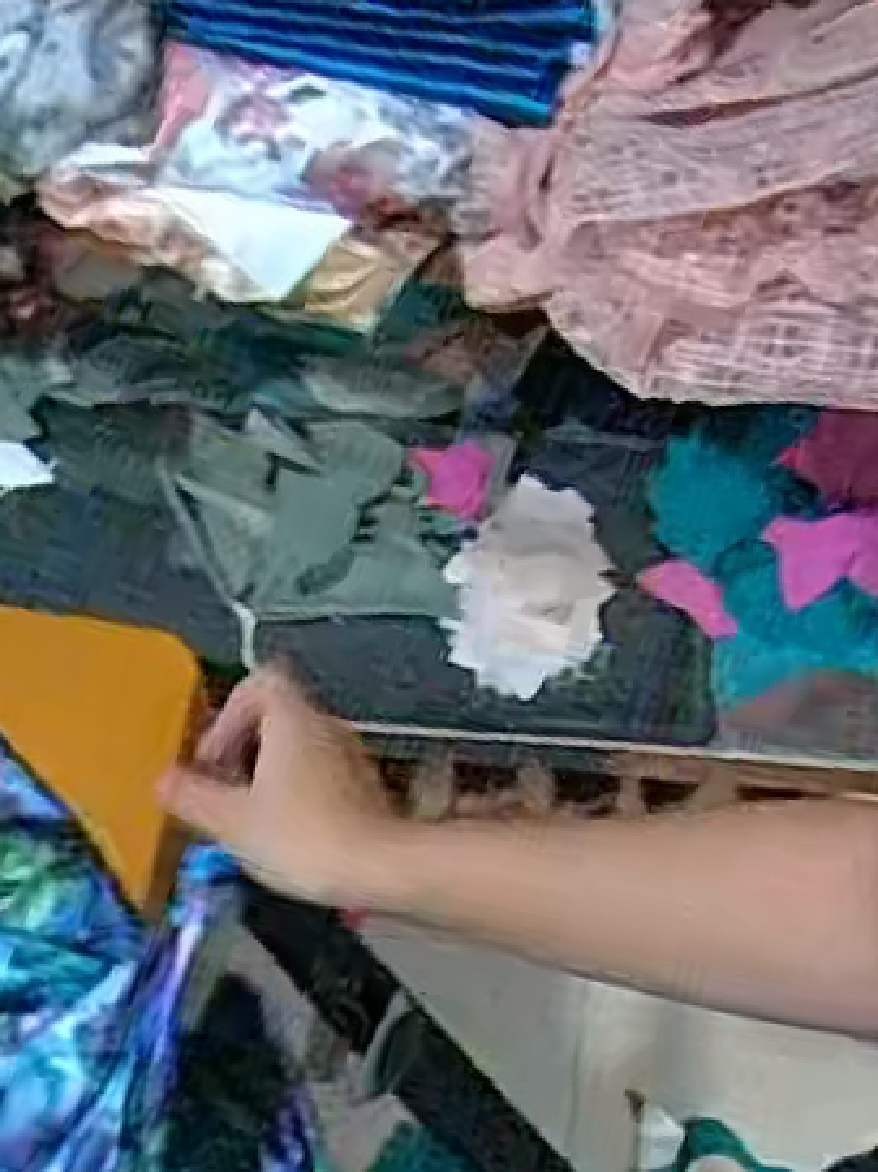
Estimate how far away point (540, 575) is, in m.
0.910
